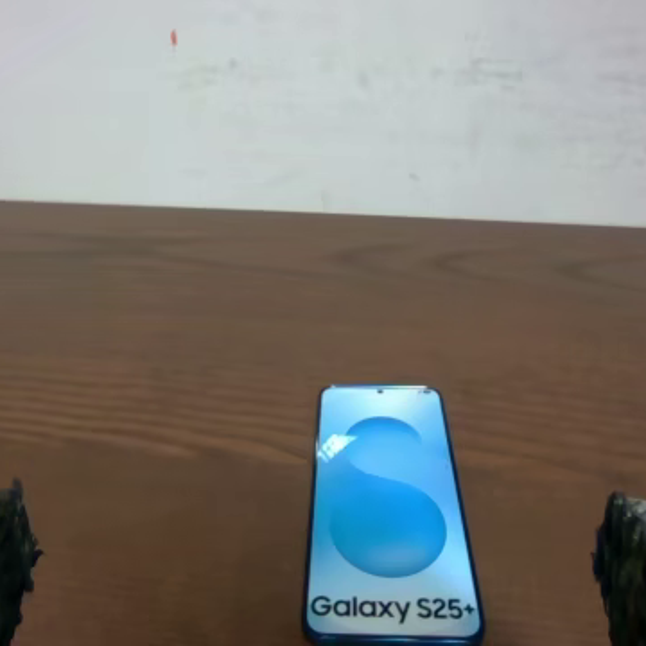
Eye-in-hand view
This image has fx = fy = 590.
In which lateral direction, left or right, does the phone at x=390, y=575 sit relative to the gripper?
Right.
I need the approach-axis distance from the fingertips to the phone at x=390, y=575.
10.9 centimetres.
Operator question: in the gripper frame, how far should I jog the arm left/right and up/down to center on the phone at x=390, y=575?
Right 2.9 centimetres and down 13.8 centimetres.
